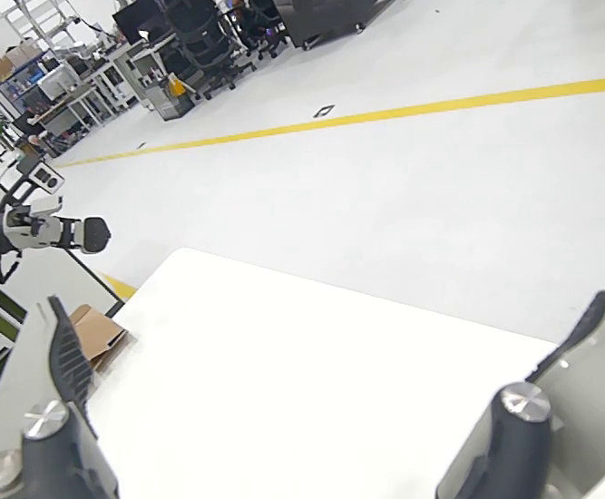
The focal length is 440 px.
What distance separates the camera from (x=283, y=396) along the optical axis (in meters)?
0.46

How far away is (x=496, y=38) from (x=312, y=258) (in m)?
1.69

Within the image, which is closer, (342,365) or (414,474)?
(414,474)

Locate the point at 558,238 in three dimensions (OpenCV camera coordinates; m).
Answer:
(0.721, -0.038, 1.192)

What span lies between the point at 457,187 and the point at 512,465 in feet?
5.38

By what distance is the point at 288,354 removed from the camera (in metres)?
0.49

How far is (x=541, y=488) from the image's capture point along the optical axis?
0.205 ft

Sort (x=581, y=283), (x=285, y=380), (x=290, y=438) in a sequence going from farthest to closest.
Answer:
1. (x=581, y=283)
2. (x=285, y=380)
3. (x=290, y=438)

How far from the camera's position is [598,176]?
127.9 centimetres

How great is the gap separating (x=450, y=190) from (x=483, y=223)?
0.821 ft

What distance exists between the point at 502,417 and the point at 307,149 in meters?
2.47

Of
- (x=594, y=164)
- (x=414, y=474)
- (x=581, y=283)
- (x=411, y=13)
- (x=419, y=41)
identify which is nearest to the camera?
(x=414, y=474)

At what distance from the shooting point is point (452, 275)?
1292 mm

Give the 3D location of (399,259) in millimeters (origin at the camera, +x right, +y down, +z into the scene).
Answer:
(326, 27, 1455)

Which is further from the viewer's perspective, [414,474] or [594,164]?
[594,164]

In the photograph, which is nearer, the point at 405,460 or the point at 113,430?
the point at 405,460

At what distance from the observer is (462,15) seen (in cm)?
280.0

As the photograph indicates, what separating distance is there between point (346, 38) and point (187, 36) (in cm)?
131.8

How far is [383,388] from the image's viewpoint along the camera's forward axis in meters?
0.40

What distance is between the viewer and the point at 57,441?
0.241 ft

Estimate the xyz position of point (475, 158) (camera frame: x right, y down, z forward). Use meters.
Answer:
(0.667, -0.360, 1.659)

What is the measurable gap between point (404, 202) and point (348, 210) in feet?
0.82

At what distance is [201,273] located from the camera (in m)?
0.72
